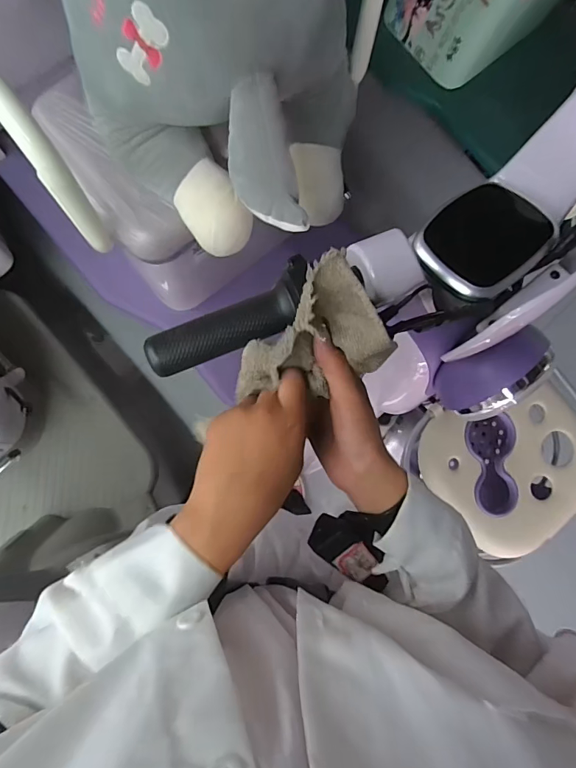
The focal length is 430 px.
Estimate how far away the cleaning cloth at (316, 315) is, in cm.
30.4
